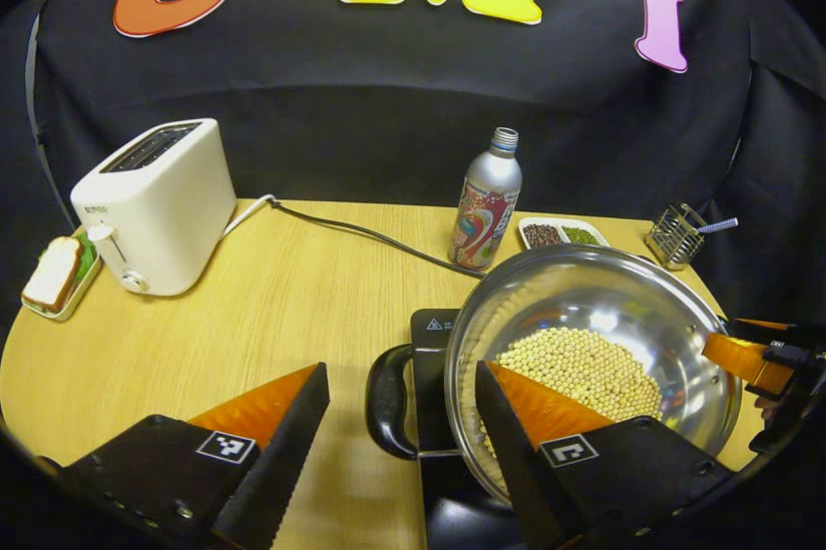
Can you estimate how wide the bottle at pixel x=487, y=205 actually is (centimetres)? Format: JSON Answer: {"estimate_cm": 6.2}
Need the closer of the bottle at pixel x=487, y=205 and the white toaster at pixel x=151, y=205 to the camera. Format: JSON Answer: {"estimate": "white toaster"}
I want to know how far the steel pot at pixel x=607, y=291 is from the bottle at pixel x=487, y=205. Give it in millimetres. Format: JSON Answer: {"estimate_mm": 158}
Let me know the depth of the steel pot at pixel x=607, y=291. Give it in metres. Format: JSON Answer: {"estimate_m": 0.250}
